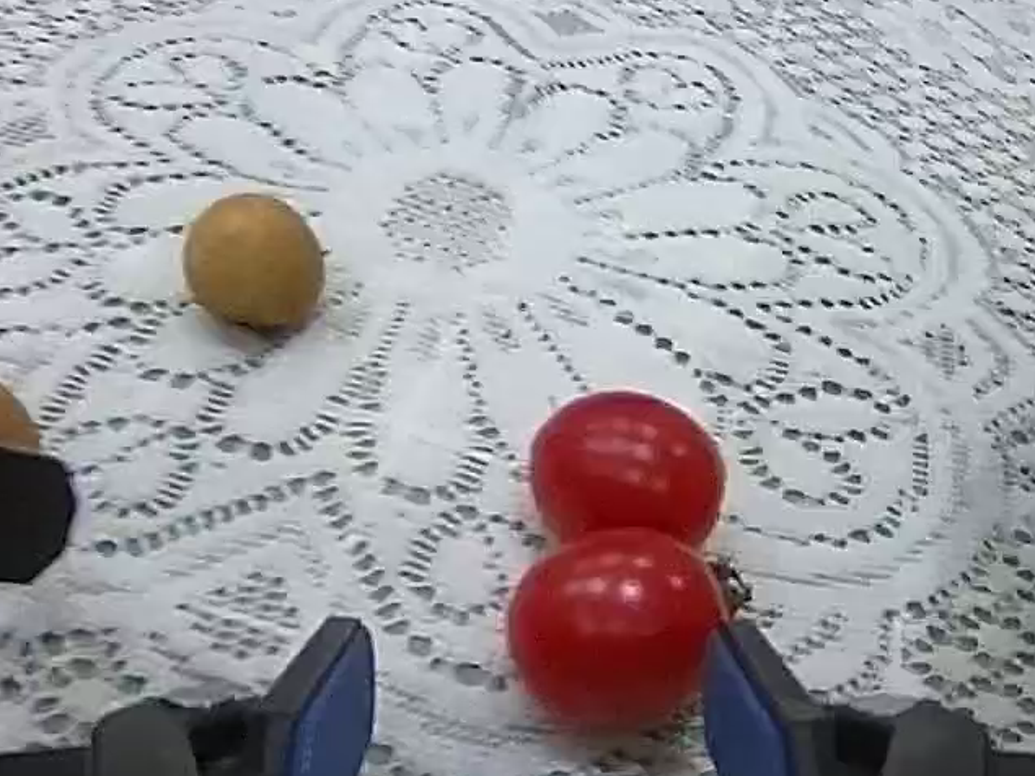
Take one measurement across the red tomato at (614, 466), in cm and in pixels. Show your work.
Real size ~ 3.1 cm
Edges: (530, 463), (722, 471)
Size in pixels = sqrt((722 - 530)**2 + (471 - 463)**2) = 192 px
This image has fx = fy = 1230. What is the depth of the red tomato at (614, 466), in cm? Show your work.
Depth = focal length * real size / size in pixels = 1230 * 3.1 / 192 = 19.9 cm
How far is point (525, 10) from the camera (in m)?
0.354
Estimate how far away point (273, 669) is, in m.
0.180
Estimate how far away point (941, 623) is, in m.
0.205
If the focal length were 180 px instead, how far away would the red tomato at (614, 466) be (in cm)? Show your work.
Depth = focal length * real size / size in pixels = 180 * 3.1 / 192 = 2.9 cm
